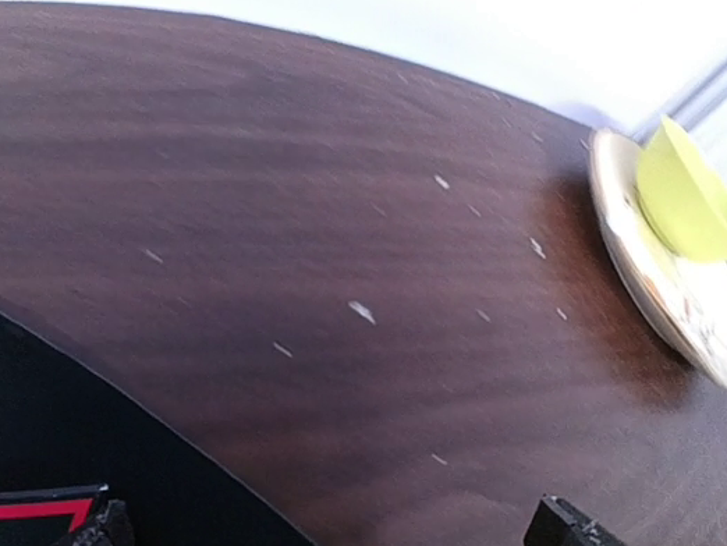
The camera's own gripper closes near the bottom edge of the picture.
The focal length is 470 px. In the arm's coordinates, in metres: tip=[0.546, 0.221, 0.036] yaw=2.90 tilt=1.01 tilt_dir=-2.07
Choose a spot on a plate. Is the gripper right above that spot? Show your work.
Plate: at (690, 301)
Going straight down, the gripper lands at: (301, 539)
Offset right in the image ≈ 0.271 m
Offset up in the image ≈ 0.120 m
Image right, in the arm's axes = (cos(yaw), sin(yaw)) = (cos(2.90), sin(2.90)) = (-0.971, 0.239)
Image up, in the arm's axes = (-sin(yaw), cos(yaw)) = (-0.239, -0.971)
Move = offset right * image right + offset up * image up = 0.271 * (-0.971, 0.239) + 0.120 * (-0.239, -0.971) = (-0.292, -0.052) m
Target = tip + move = (0.546, 0.221) + (-0.292, -0.052) = (0.254, 0.169) m
Distance to move = sqrt((-0.292)^2 + (-0.052)^2) = 0.297 m
Lined up (within 0.02 m)? 0.297 >= 0.02, so no
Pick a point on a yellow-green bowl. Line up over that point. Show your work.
Yellow-green bowl: at (687, 204)
Going straight down, the gripper lands at: (301, 539)
Offset right in the image ≈ 0.229 m
Offset up in the image ≈ 0.159 m
Image right, in the arm's axes = (cos(yaw), sin(yaw)) = (cos(2.90), sin(2.90)) = (-0.971, 0.239)
Image up, in the arm's axes = (-sin(yaw), cos(yaw)) = (-0.239, -0.971)
Move = offset right * image right + offset up * image up = 0.229 * (-0.971, 0.239) + 0.159 * (-0.239, -0.971) = (-0.260, -0.100) m
Target = tip + move = (0.546, 0.221) + (-0.260, -0.100) = (0.286, 0.121) m
Distance to move = sqrt((-0.260)^2 + (-0.100)^2) = 0.279 m
Lined up before moving (within 0.02 m)? 0.279 >= 0.02, so no
